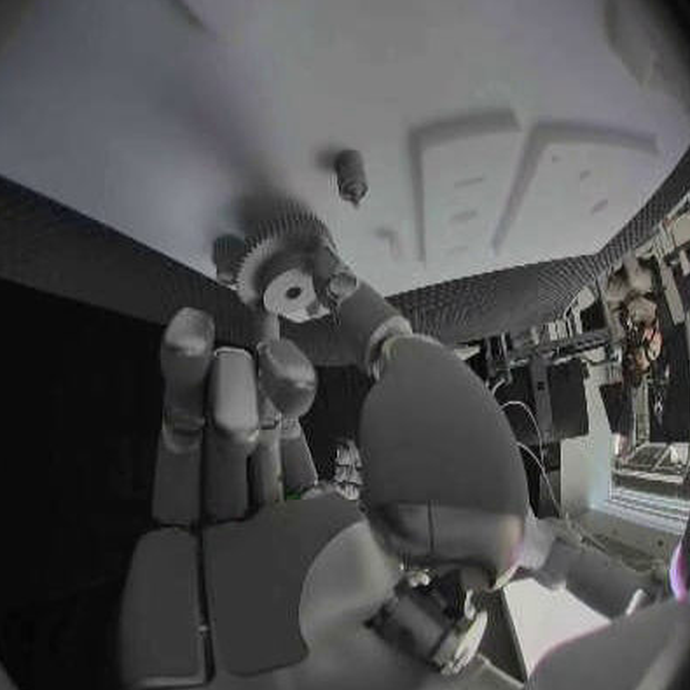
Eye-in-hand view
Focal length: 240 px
**If I drew a straight line from the surface at (x=369, y=123) to the gear at (x=280, y=268), how long would it be?**
0.069 m.

**If I'm looking through this camera, how far away is the peg at (x=350, y=173)?**
0.095 m.

**I'm checking: the gear at (x=280, y=268) further than 0.06 m from the camera?**
Yes.

**I'm wondering how far the surface at (x=151, y=215) is from the surface at (x=355, y=213).**
0.121 m.

**Estimate depth: the surface at (x=418, y=112).**
0.080 m.

**How far away from the viewer does the surface at (x=355, y=213) sit?**
0.137 m.

**How do the surface at (x=502, y=241) and the surface at (x=191, y=175) compare, which is closer to the camera?**
The surface at (x=191, y=175).

**Has the surface at (x=130, y=234) got more than 0.2 m of space between it and the camera?**
No.

